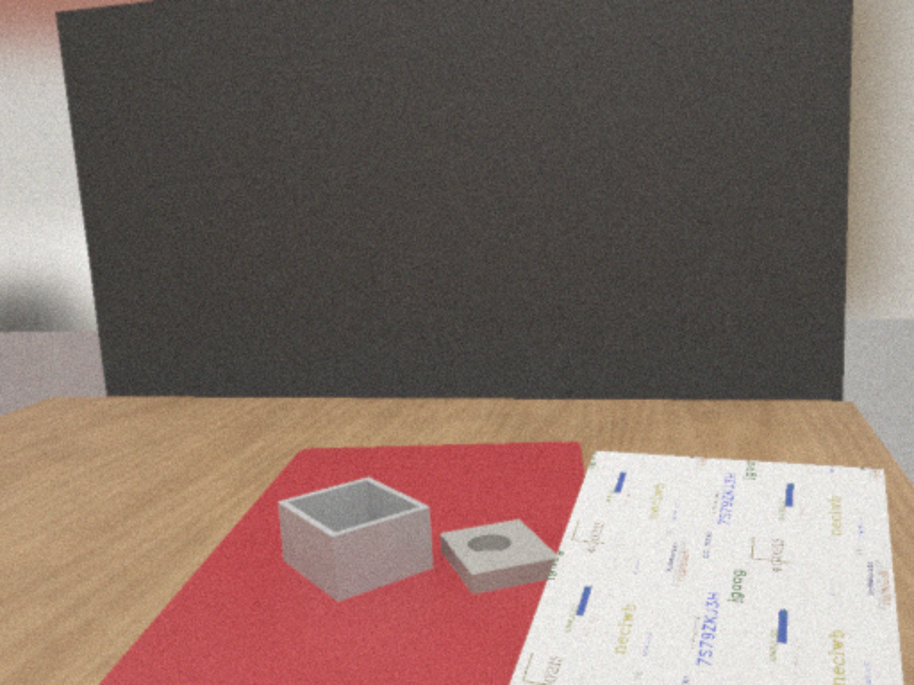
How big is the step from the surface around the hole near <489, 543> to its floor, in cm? ~1.0 centimetres
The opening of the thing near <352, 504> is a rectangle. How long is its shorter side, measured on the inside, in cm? ~5.4 centimetres
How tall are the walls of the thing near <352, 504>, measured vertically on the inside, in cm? ~3.4 centimetres
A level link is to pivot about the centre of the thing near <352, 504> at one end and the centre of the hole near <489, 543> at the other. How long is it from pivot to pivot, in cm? ~7.9 centimetres
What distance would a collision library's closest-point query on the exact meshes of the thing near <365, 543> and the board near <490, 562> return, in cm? ~1.1 centimetres
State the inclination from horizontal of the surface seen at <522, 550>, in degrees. ~0 degrees
